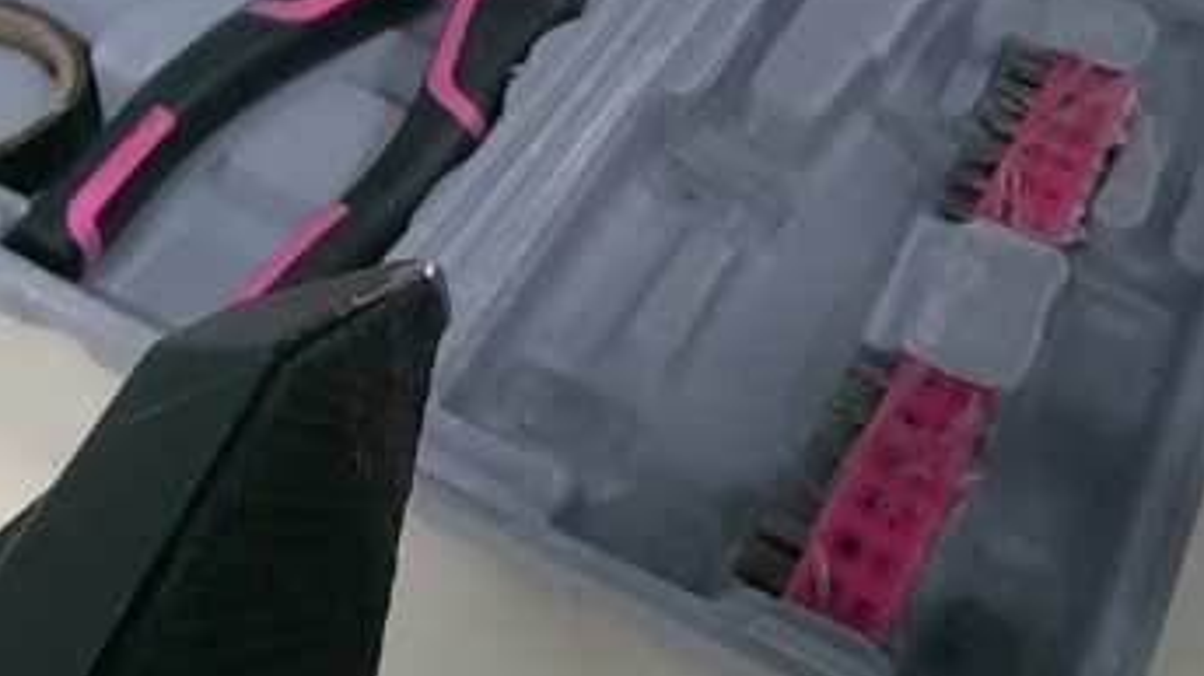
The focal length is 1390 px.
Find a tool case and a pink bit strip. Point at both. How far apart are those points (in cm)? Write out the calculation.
Tool case: at (694, 225), depth ≈ 24.5 cm
Pink bit strip: at (904, 471), depth ≈ 21.4 cm
Gap in the image plane ≈ 5.1 cm
Depth gap = 24.5 − 21.4 = 3.1 cm
Total distance = √(gap in the image plane² + depth gap²) = √(5.1² + 3.1²) = 6.0 cm
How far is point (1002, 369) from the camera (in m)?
0.225
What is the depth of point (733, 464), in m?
0.220
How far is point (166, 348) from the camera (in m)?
0.076
